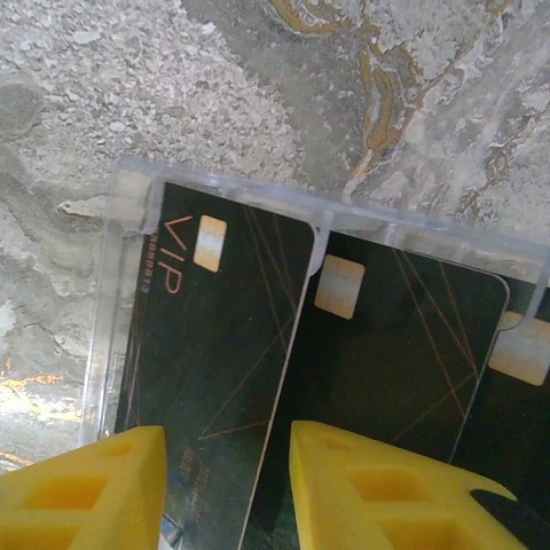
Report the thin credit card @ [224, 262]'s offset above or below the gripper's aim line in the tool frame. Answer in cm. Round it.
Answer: The up/down move of the end effector in its own frame that lines it up with the thin credit card @ [224, 262] is 4 centimeters up.
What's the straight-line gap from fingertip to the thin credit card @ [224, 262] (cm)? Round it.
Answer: The thin credit card @ [224, 262] is 4 centimeters away.
